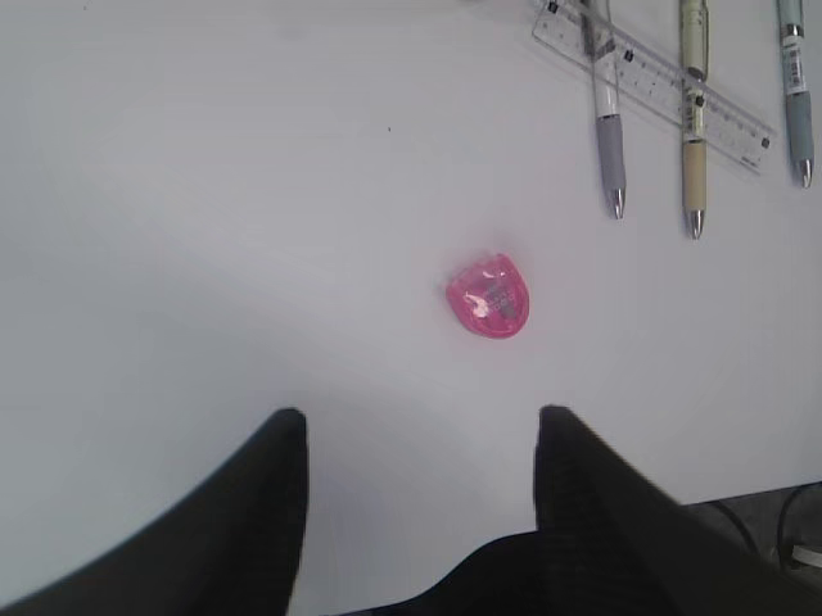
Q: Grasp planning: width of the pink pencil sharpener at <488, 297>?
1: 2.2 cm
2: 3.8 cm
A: 2
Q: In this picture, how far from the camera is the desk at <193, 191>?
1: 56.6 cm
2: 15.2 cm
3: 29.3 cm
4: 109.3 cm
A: 3
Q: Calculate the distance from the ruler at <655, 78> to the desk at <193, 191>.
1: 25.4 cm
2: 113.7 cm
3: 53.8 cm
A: 1
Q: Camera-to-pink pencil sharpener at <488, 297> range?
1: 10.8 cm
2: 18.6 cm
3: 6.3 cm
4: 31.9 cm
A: 4
